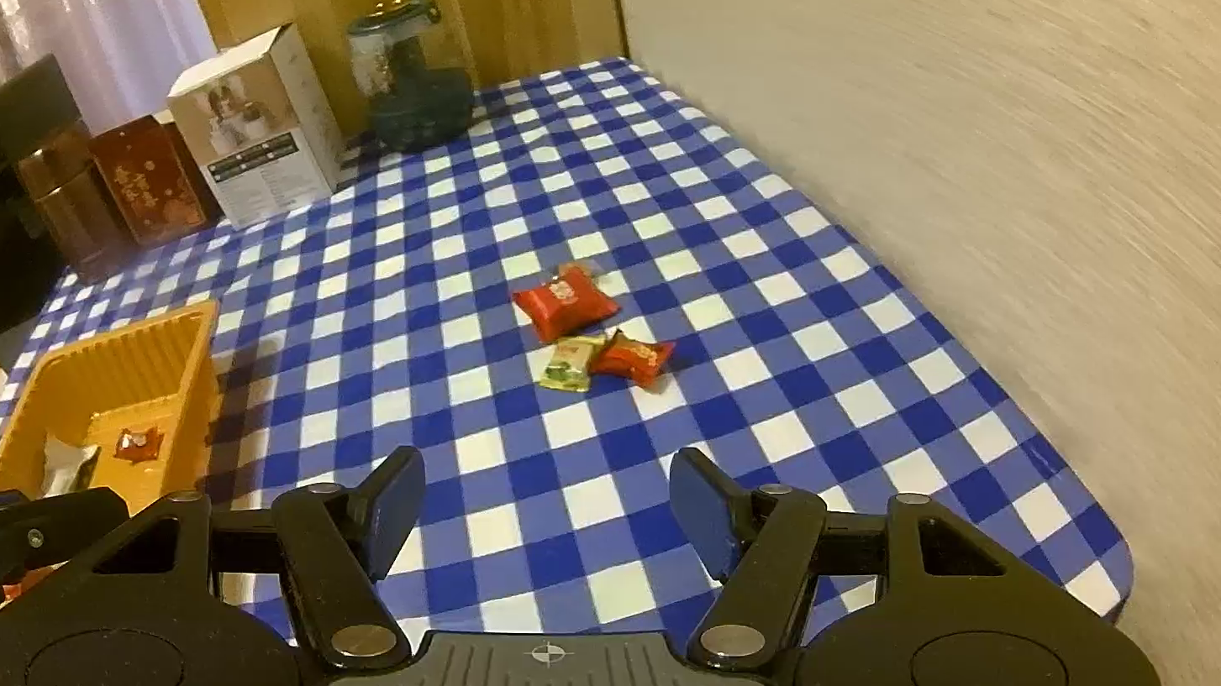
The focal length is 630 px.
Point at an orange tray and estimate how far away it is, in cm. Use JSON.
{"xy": [129, 354], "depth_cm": 45.4}
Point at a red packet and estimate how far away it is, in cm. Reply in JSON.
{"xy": [566, 301], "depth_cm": 41.9}
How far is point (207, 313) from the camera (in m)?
0.443
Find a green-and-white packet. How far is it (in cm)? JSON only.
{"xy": [571, 364], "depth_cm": 39.1}
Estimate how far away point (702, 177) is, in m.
0.542
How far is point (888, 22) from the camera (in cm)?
31.5
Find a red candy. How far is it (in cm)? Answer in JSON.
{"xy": [631, 356], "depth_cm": 37.7}
